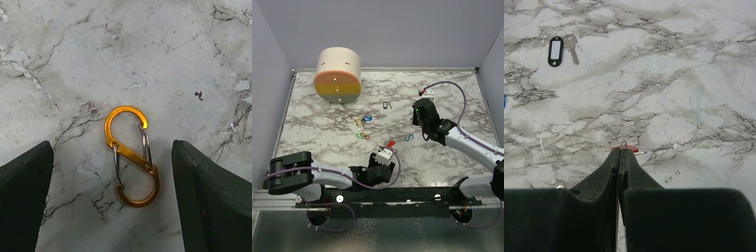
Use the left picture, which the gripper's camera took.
[request] How far does the orange clip @ <132, 156> sit to either side of the jaws? Report lengths in inches. Answer in JSON. Use signs: + is left.
[reply] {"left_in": -0.4}
[request] Tell me the distance from the viewpoint to the orange clip @ <132, 156>. Report lengths in inches. Answer in JSON.
[reply] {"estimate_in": 6.1}
